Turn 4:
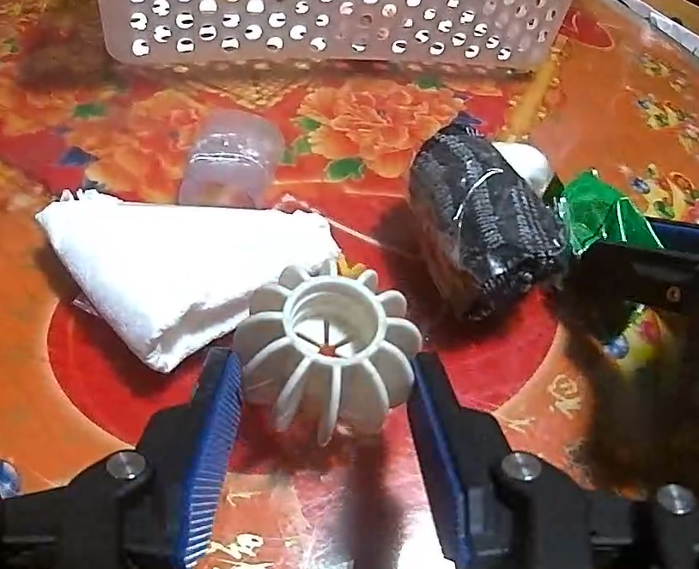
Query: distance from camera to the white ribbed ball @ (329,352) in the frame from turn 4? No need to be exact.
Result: 114 mm or so.
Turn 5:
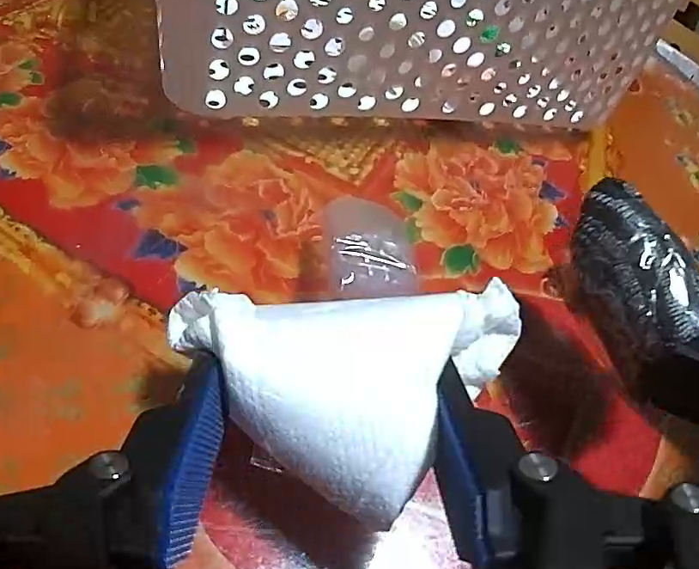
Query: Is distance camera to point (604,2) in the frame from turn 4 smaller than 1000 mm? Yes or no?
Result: Yes.
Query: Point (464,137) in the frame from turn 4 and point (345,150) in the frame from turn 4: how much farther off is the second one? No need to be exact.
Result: 54 mm more distance.
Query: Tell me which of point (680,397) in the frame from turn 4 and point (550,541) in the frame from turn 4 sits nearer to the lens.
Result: Going with point (550,541) in the frame from turn 4.
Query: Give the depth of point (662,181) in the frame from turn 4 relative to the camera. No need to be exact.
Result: I'd estimate 263 mm.
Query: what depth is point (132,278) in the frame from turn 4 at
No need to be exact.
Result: The camera is 133 mm from point (132,278) in the frame from turn 4.
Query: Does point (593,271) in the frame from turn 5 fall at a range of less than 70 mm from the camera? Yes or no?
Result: No.
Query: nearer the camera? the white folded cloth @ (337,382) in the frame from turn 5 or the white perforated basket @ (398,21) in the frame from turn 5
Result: It's the white folded cloth.
